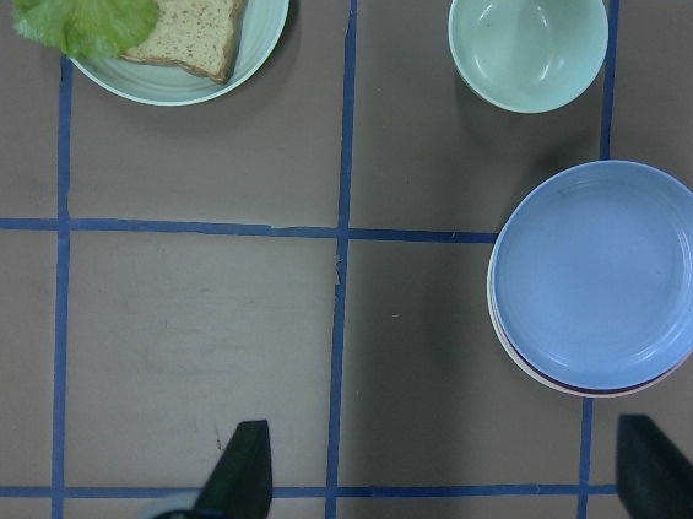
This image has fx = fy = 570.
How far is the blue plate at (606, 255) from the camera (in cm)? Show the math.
Actual size ≈ 20.9 cm
Edge pixels: (557, 174), (657, 375)
Size in pixels = √((657 − 557)² + (375 − 174)²) = 225 px
Depth = focal length × actual size ÷ size in pixels = 570 × 20.9 ÷ 225 = 52.9 cm
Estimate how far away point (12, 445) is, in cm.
50.3
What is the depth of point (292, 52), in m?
0.511
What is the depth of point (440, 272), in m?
0.531
